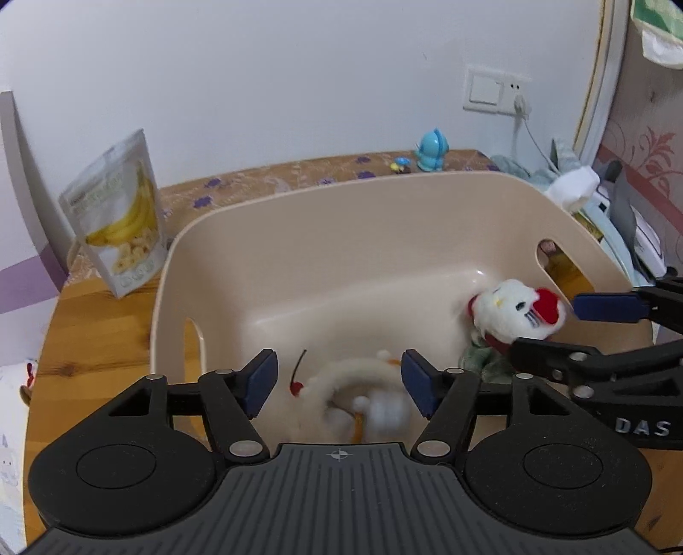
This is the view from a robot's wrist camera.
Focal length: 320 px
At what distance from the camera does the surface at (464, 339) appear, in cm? I'd say 26.3 centimetres.
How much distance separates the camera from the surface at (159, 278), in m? About 0.322 metres.
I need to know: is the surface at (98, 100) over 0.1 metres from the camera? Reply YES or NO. YES
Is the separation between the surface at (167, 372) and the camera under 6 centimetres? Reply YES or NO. NO
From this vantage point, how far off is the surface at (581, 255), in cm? Close to 20.1 centimetres.
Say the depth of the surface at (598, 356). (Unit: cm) Depth: 9.5 centimetres.
